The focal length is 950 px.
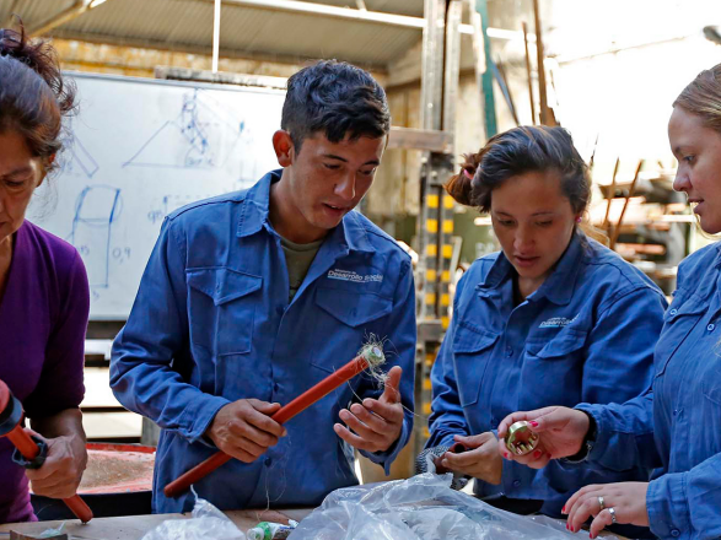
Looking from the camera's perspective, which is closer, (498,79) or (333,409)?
(333,409)

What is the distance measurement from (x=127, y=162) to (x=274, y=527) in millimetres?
3058

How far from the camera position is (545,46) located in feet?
30.2

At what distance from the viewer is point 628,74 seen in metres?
8.26

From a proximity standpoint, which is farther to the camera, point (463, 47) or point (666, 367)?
point (463, 47)

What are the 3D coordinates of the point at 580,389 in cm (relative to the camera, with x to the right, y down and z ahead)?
(44, 24, 189)

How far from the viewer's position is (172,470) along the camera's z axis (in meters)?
1.85

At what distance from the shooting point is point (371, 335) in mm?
1894

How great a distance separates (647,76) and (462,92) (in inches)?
112

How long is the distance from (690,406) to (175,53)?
9.27 meters

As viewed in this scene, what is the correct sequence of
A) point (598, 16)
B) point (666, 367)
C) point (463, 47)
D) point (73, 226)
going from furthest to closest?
1. point (463, 47)
2. point (598, 16)
3. point (73, 226)
4. point (666, 367)

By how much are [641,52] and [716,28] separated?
104cm

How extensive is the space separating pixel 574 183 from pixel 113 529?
1.11 metres

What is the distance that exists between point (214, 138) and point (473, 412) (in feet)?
9.34

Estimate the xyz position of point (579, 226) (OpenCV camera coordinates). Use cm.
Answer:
(48, -10, 205)

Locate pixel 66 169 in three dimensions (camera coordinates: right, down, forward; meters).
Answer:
(-1.30, -0.44, 4.27)

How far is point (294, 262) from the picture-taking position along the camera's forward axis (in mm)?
1949

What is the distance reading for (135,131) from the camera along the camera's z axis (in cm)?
439

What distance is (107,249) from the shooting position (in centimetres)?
434

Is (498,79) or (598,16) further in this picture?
(598,16)

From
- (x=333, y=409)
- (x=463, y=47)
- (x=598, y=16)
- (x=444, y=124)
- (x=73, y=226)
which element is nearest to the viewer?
(x=333, y=409)

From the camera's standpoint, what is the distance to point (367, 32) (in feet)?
34.3

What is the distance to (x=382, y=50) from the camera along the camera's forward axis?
10.9 m
